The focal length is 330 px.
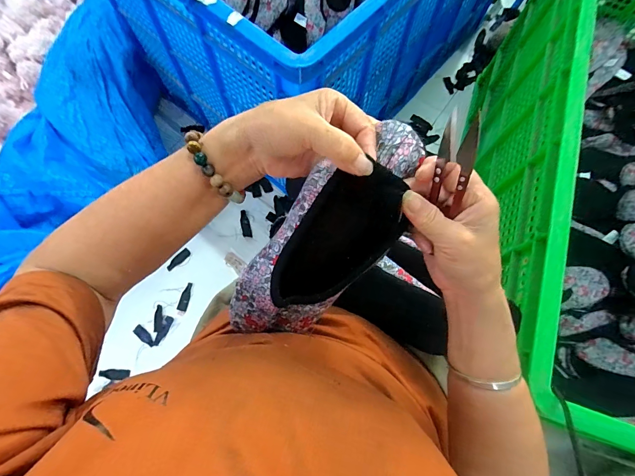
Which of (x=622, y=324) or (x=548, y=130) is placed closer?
(x=548, y=130)

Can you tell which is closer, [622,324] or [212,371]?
[212,371]

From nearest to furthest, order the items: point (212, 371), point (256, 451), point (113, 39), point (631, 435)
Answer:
1. point (256, 451)
2. point (212, 371)
3. point (631, 435)
4. point (113, 39)

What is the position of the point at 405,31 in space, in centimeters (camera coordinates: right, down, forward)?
(19.7, -45.9, 75.1)

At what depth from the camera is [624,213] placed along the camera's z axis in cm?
73.8

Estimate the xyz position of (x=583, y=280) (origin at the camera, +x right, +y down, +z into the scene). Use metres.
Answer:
(0.569, 0.091, 0.706)

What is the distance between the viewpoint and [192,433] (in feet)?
0.632

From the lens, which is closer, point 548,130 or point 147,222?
point 147,222

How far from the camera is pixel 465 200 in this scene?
0.826ft

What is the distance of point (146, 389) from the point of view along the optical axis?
0.205m

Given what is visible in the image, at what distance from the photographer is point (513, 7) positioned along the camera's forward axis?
128.9 centimetres

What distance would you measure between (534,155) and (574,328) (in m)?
0.409

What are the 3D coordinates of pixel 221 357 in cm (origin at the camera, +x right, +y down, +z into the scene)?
(-7.0, 8.7, 24.5)

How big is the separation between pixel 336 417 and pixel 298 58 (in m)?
0.464

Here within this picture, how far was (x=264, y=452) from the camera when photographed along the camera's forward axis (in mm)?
195

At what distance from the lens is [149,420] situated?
7.48 inches

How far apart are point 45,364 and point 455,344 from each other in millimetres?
302

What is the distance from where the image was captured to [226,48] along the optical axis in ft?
2.016

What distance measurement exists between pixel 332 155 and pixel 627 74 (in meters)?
1.115

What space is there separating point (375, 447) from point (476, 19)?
139.2 cm

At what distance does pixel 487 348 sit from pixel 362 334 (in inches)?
5.70

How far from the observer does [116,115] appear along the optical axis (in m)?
0.878

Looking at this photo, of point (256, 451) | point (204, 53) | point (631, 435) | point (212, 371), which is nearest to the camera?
point (256, 451)
